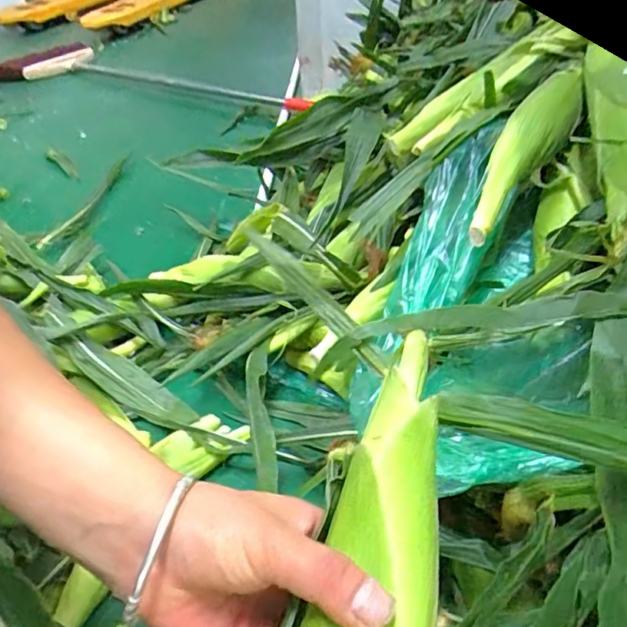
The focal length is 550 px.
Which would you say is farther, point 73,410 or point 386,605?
point 73,410

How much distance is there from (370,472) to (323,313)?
0.373ft

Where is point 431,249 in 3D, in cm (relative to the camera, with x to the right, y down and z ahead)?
(10.7, -5.8, 49.7)

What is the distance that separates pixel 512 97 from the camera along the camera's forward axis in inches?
22.71

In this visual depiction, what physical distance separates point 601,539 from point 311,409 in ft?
1.150

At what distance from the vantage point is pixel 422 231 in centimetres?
51.3

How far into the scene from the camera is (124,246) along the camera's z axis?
1.023 meters

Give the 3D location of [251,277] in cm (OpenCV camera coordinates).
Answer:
(-7.4, -4.3, 65.5)

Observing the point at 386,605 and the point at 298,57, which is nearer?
the point at 386,605

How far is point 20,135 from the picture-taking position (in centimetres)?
131.7

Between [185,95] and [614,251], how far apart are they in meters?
1.335

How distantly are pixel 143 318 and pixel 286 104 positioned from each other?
2.491 ft

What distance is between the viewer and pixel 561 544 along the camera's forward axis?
13.91 inches

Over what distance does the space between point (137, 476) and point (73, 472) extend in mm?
29

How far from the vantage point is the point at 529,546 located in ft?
1.130

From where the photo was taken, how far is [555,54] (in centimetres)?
54.6

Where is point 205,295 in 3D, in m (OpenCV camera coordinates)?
(-0.137, -0.023, 0.696)

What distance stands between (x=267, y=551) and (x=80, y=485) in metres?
0.091

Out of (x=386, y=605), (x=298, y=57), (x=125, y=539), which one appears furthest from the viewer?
(x=298, y=57)

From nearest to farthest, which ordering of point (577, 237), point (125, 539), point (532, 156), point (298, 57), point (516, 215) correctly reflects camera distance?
point (125, 539), point (577, 237), point (532, 156), point (516, 215), point (298, 57)

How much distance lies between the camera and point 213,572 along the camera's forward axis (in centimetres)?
22.6

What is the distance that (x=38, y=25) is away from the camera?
81.70 inches

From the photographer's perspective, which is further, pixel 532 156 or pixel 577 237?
pixel 532 156
